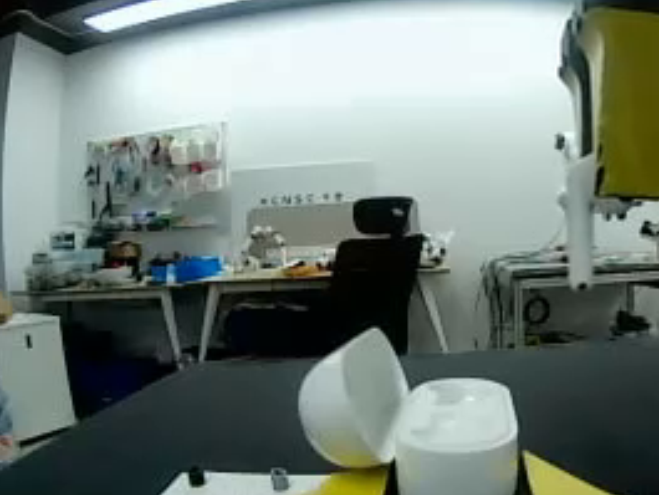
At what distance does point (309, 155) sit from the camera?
126.98 inches

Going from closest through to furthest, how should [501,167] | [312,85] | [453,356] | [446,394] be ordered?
[446,394] < [453,356] < [501,167] < [312,85]

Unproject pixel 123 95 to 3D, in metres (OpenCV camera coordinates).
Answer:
(-1.573, -1.087, 3.566)

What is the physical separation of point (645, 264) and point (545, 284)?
475 mm

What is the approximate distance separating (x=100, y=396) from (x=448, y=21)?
3.074 metres

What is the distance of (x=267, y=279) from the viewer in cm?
265.5

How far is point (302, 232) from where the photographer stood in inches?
126.19

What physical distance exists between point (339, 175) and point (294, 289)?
810mm

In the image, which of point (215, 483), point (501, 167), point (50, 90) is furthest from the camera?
point (50, 90)

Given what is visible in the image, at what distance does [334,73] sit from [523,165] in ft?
4.328

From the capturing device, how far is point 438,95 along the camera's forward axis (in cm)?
306.8

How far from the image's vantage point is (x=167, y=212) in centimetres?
339.7

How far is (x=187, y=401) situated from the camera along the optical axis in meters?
0.545

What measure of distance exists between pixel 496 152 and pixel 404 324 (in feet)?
4.452

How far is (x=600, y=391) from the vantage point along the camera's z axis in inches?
17.52

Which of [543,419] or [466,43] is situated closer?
[543,419]

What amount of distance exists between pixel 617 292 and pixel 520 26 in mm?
1799

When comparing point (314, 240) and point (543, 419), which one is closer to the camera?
point (543, 419)

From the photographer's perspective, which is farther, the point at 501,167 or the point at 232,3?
the point at 232,3

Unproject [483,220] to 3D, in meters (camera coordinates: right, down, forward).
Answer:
(0.894, -0.163, 2.966)

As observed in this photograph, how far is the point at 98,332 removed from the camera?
10.646 ft

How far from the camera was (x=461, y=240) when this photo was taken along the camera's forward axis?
298.8 cm

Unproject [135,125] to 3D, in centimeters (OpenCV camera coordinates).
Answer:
(-142.4, -84.9, 352.3)
